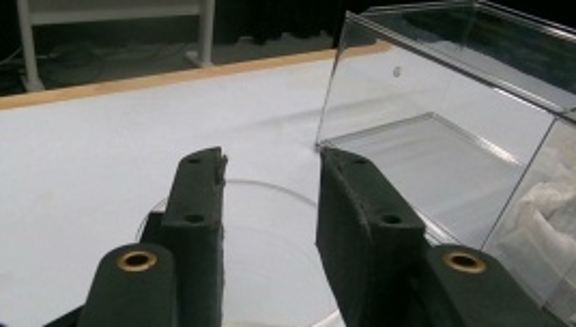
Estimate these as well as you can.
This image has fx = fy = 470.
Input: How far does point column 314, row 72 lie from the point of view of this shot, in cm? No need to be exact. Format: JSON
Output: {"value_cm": 52}
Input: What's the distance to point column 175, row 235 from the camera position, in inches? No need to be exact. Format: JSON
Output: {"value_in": 3}
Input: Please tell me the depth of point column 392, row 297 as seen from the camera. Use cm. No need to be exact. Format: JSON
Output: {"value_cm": 8}
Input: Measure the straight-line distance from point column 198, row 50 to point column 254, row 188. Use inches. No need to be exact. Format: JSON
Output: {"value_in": 77}
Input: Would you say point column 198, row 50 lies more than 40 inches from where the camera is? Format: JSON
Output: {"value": true}
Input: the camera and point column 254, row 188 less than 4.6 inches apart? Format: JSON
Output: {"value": false}
